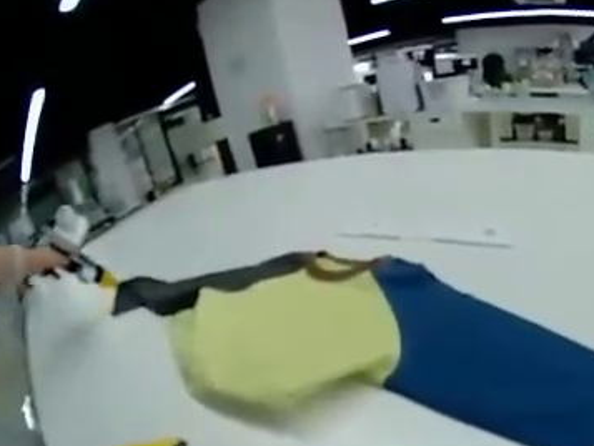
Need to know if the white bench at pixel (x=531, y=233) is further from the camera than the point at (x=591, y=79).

no

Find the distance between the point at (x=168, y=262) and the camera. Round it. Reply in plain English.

I'd estimate 80 centimetres.

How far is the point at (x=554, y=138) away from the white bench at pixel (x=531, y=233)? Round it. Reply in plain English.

I get 427 centimetres.

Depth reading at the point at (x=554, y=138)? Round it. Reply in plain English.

Roughly 346 centimetres.

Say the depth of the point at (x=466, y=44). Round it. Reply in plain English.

That's 533 centimetres.

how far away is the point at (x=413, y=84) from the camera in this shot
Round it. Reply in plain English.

227 centimetres from the camera.

